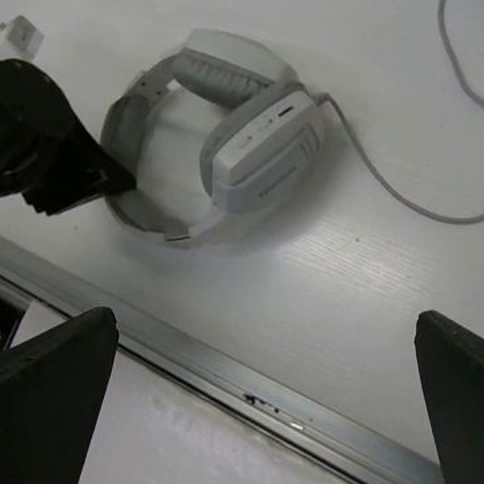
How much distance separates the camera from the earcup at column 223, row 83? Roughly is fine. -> 17 inches
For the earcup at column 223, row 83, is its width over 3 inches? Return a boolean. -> False
